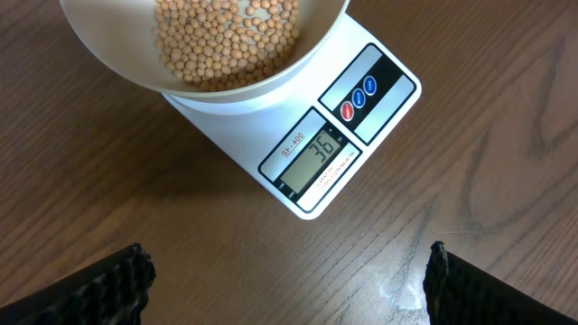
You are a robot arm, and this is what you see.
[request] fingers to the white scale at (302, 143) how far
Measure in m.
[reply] 0.147
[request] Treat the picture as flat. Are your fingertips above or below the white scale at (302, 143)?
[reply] below
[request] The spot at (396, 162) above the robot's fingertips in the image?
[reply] yes
